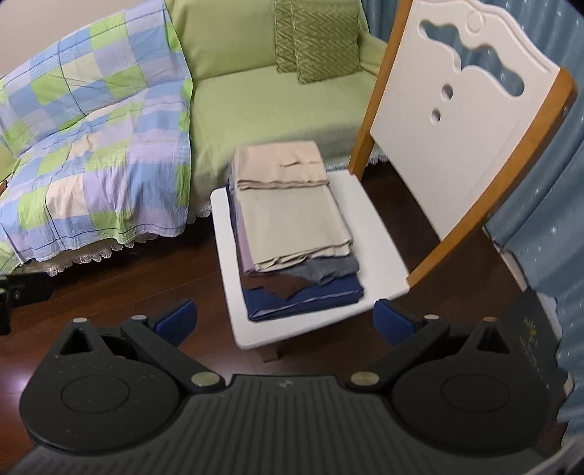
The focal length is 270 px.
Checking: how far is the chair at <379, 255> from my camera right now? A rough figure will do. 55 cm
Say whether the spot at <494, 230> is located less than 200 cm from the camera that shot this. Yes
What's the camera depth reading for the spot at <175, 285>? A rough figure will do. 95 cm
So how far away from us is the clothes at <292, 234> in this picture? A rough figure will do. 44 cm
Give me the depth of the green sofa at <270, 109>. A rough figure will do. 87 cm
